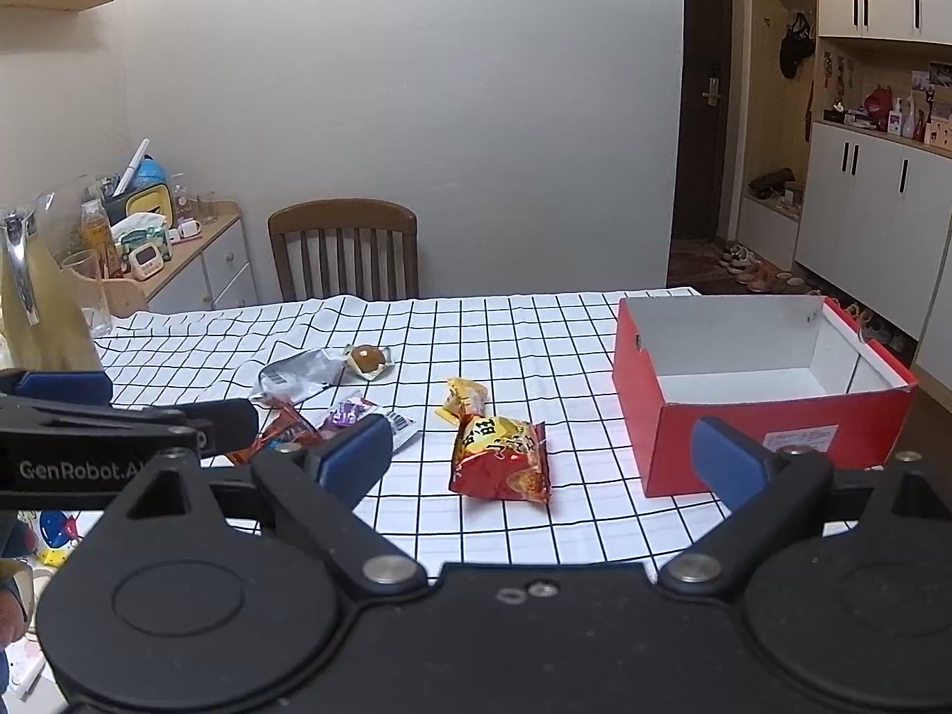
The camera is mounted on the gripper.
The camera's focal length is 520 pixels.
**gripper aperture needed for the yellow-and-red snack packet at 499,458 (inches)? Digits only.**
3.2

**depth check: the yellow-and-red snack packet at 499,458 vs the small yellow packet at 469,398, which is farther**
small yellow packet

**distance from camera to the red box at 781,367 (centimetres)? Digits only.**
62.7

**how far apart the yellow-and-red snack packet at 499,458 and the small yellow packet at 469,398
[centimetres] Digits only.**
12.4

